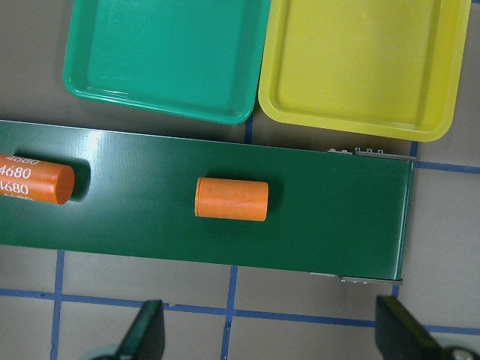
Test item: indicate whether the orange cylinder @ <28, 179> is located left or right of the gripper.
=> left
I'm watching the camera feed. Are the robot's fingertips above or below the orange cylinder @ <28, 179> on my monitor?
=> below
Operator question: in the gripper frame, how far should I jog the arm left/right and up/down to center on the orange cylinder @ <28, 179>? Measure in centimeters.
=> left by 25.1, up by 3.2
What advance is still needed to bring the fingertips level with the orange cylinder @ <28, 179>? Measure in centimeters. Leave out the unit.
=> 23.5
